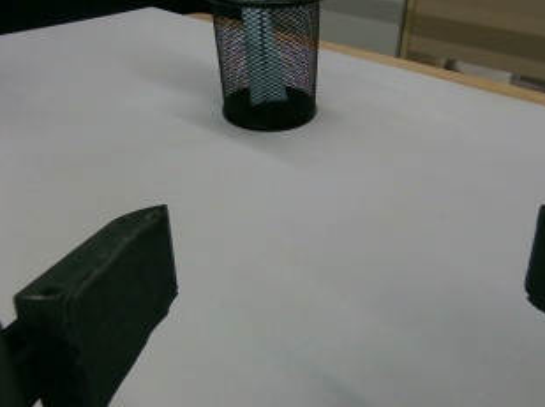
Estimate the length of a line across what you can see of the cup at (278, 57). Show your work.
Actual size: about 7.6 cm
Opposite edges: (217, 57), (316, 57)
Size in pixels = 316 - 217 = 99 px
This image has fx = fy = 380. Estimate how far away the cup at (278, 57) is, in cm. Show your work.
Depth = focal length * actual size / size in pixels = 380 * 7.6 / 99 = 29.2 cm
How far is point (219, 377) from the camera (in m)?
0.152
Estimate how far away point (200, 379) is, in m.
0.151
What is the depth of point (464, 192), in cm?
25.5
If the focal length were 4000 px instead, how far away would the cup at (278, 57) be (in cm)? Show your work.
Depth = focal length * actual size / size in pixels = 4000 * 7.6 / 99 = 307.1 cm
